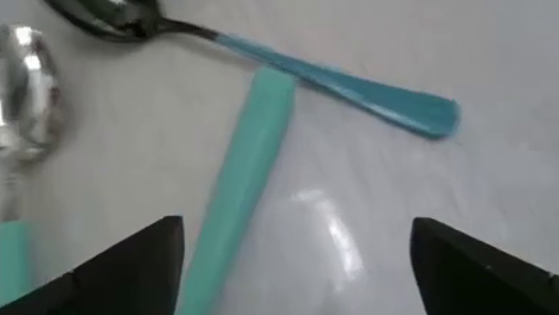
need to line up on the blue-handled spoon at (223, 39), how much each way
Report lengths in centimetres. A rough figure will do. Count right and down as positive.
(-3, -4)
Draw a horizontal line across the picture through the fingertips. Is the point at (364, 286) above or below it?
below
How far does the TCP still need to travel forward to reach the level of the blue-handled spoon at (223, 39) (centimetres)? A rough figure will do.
12
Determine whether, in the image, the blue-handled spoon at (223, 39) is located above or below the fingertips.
above
